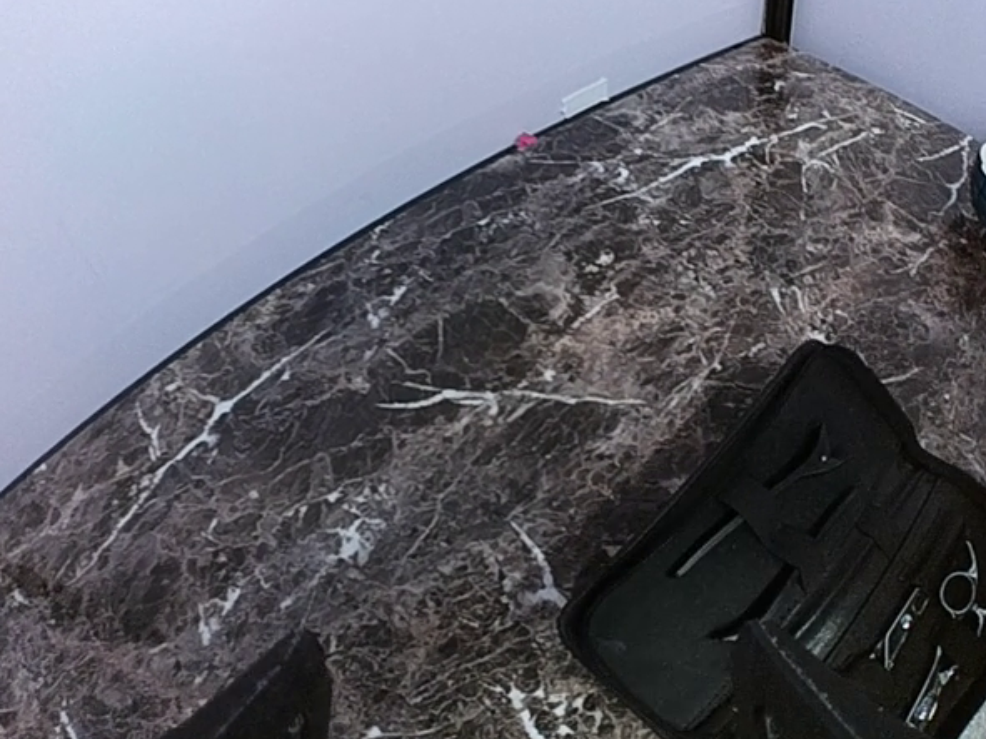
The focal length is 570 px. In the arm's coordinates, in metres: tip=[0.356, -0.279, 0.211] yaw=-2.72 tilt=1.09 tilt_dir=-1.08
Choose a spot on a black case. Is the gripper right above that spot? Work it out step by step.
Black case: pixel (821, 527)
Going straight down, the gripper lands at: (584, 713)
Offset right in the picture ≈ 0.129 m
Offset up in the picture ≈ 0.077 m
Picture right, in the arm's axes = (cos(yaw), sin(yaw)) = (cos(-2.72), sin(-2.72)) = (-0.912, -0.409)
Picture up, in the arm's axes = (-sin(yaw), cos(yaw)) = (0.409, -0.912)
Move = offset right × picture right + offset up × picture up = 0.129 × (-0.912, -0.409) + 0.077 × (0.409, -0.912) = (-0.086, -0.123) m
Goal = tip + move = (0.356, -0.279) + (-0.086, -0.123) = (0.270, -0.402) m
Distance to move = √((-0.086)² + (-0.123)²) = 0.150 m
Lined up (within 0.02 m)? 0.150 ≥ 0.02, so no
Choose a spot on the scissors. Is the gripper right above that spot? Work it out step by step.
Scissors: pixel (958, 581)
Going straight down, the gripper lands at: (584, 713)
Offset right in the picture ≈ 0.209 m
Offset up in the picture ≈ 0.032 m
Picture right, in the arm's axes = (cos(yaw), sin(yaw)) = (cos(-2.72), sin(-2.72)) = (-0.912, -0.409)
Picture up, in the arm's axes = (-sin(yaw), cos(yaw)) = (0.409, -0.912)
Move = offset right × picture right + offset up × picture up = 0.209 × (-0.912, -0.409) + 0.032 × (0.409, -0.912) = (-0.178, -0.115) m
Goal = tip + move = (0.356, -0.279) + (-0.178, -0.115) = (0.178, -0.394) m
Distance to move = √((-0.178)² + (-0.115)²) = 0.212 m
Lined up (within 0.02 m)? 0.212 ≥ 0.02, so no
